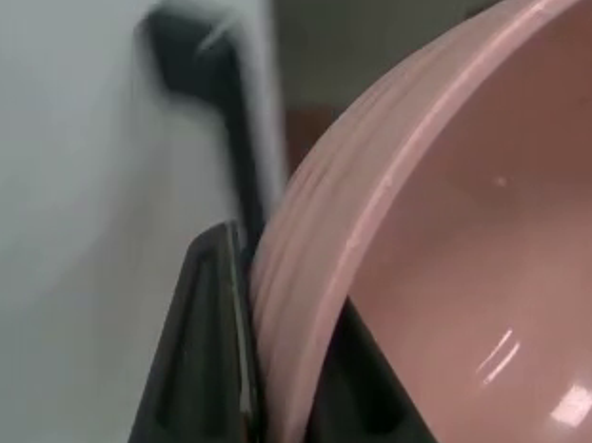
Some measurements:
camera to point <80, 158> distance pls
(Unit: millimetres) About 120 mm.
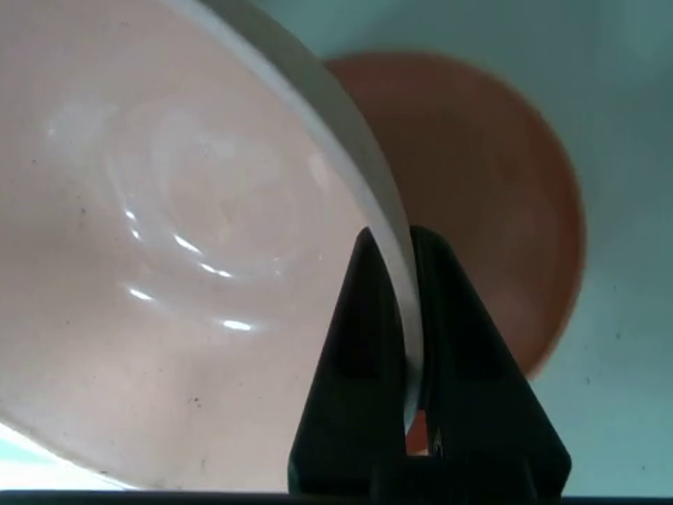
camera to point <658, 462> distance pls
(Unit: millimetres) About 139 mm.
